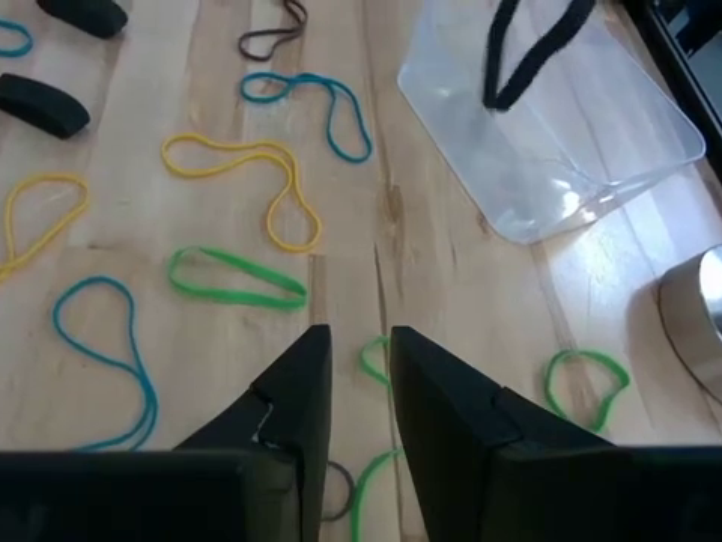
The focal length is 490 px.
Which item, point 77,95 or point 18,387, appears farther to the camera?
point 77,95

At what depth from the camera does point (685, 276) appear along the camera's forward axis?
1.202ft

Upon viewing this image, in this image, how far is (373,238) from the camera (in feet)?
1.035

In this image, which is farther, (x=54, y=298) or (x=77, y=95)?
(x=77, y=95)

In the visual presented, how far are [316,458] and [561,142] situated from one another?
0.429 m

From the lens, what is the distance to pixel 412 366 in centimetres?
9.1

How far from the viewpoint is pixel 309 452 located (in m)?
0.060

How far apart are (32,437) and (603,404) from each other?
31.2 cm

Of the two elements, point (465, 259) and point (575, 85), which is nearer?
point (465, 259)

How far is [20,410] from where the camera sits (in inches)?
8.01

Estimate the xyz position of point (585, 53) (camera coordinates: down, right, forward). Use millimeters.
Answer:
(-228, 235, 527)

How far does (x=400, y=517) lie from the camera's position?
238mm

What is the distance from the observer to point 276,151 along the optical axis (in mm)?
323

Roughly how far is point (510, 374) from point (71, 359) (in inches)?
9.46

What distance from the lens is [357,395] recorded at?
10.28 inches

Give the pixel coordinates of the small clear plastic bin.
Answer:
[554, 127]

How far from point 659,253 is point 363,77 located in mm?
274

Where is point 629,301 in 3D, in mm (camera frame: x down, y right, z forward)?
(22, 192, 365)
